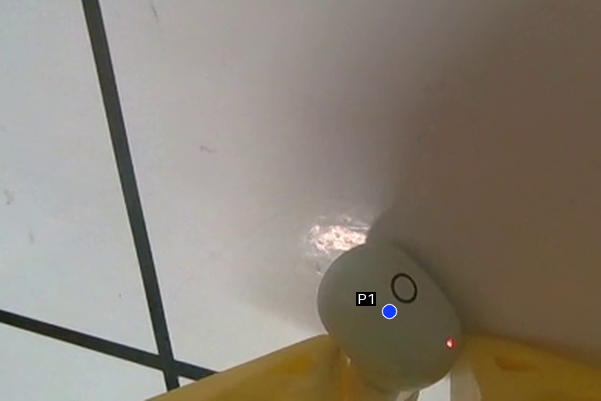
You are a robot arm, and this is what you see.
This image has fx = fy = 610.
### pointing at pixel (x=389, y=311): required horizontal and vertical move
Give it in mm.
left: 2 and up: 13

